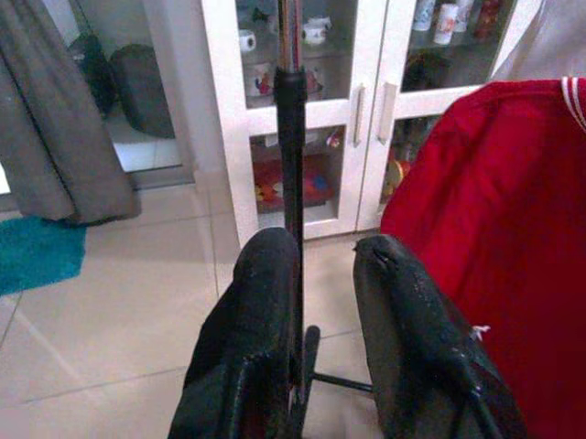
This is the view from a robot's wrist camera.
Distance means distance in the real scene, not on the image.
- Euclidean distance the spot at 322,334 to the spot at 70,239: 811 mm
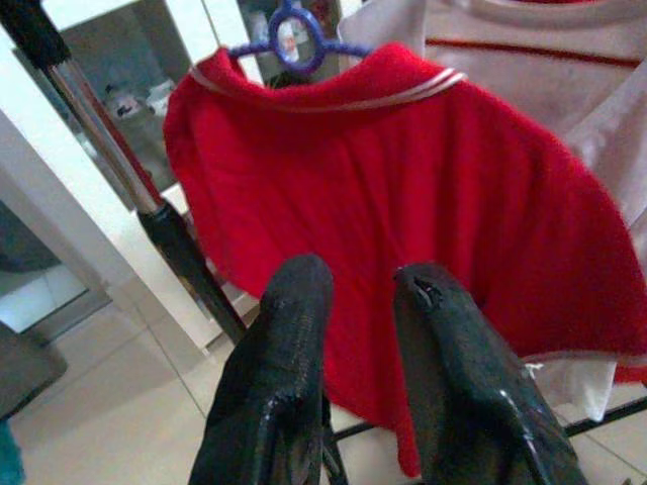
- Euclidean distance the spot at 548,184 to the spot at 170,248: 288 mm
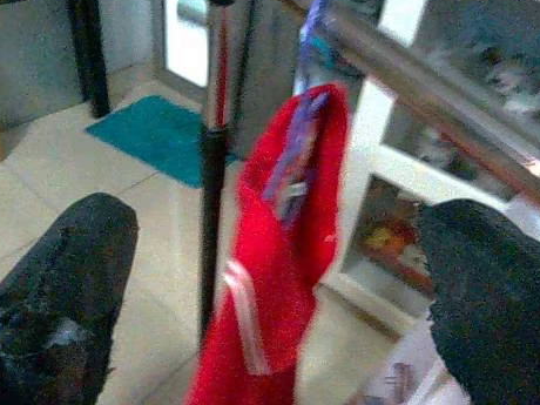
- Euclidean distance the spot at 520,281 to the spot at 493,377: 18 mm
